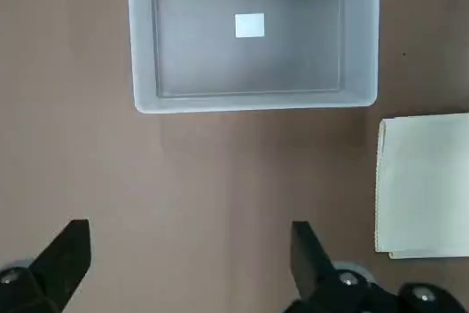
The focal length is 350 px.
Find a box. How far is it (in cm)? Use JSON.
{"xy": [254, 13], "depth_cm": 54.5}
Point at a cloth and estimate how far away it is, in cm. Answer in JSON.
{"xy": [435, 184], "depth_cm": 56.2}
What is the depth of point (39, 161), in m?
0.58
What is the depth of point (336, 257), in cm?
58.9
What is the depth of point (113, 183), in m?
0.58
